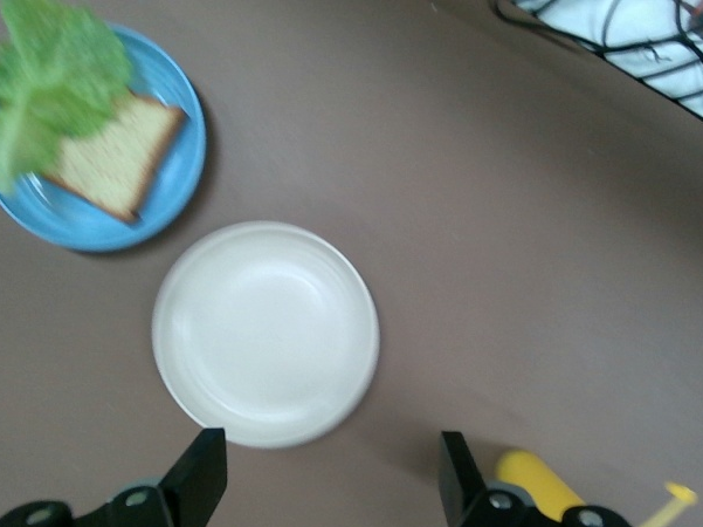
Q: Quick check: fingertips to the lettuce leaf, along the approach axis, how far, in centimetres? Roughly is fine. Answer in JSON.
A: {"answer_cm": 24}
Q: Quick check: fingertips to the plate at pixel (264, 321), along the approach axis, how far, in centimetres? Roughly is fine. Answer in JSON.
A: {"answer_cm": 26}
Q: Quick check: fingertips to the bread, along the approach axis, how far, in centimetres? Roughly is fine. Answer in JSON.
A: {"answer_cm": 26}
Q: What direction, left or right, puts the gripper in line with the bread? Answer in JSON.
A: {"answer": "left"}
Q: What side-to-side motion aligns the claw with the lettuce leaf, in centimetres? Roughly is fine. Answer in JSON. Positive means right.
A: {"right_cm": -24}
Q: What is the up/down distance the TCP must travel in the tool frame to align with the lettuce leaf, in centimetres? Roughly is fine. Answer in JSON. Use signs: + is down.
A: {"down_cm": -21}
